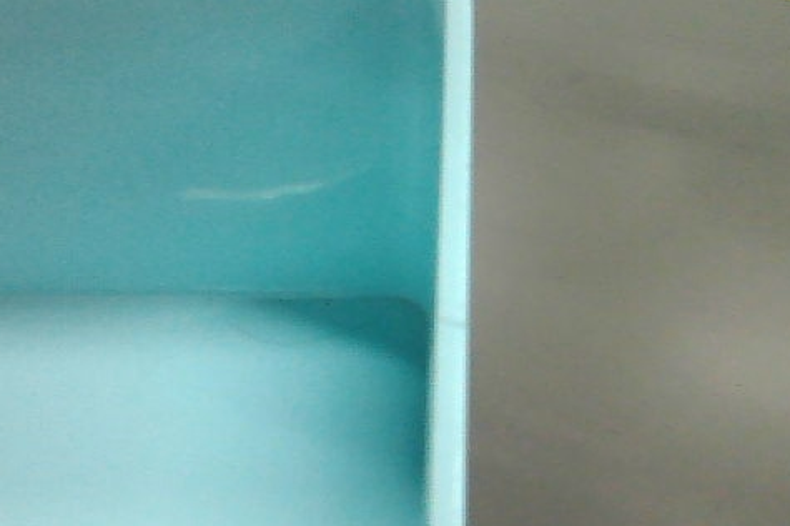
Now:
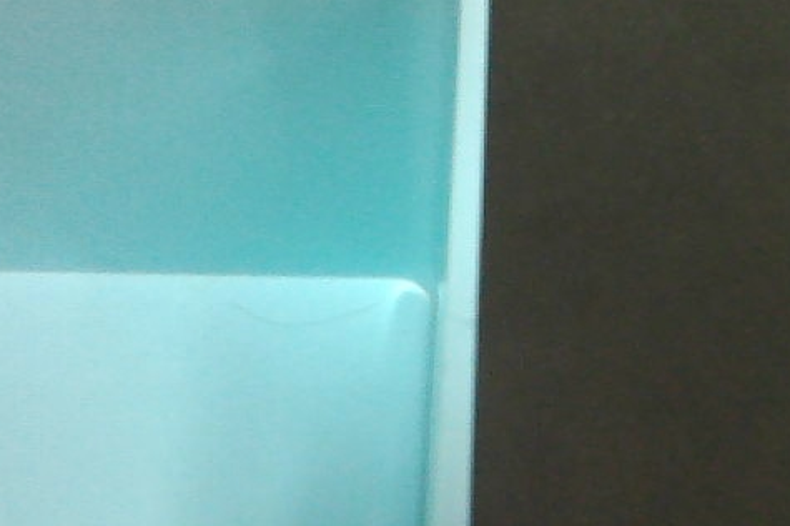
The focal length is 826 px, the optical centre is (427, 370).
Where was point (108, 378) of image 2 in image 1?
[106, 409]
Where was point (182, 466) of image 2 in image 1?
[177, 498]
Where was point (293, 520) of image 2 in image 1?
out of view
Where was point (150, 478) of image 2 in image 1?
[145, 509]
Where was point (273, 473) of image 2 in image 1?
[268, 505]
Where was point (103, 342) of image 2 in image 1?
[102, 373]
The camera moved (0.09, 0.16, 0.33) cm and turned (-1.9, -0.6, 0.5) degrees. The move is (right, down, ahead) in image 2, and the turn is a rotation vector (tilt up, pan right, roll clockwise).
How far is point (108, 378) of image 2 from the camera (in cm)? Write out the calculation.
In image 1: (106, 409)
Lens distortion: small
Without the rotation = (106, 409) rotated by (1.9, 0.6, -0.5) degrees = (116, 384)
Shift in x = 116 - 108 = 8 px, too small to triangulate
Estimated depth ≈ 21.6 cm
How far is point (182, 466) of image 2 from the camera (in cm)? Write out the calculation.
In image 1: (177, 498)
Lens distortion: small
Without the rotation = (177, 498) rotated by (1.9, 0.6, -0.5) degrees = (189, 472)
Shift in x = 189 - 182 = 7 px, too small to triangulate
Estimated depth ≈ 20.8 cm
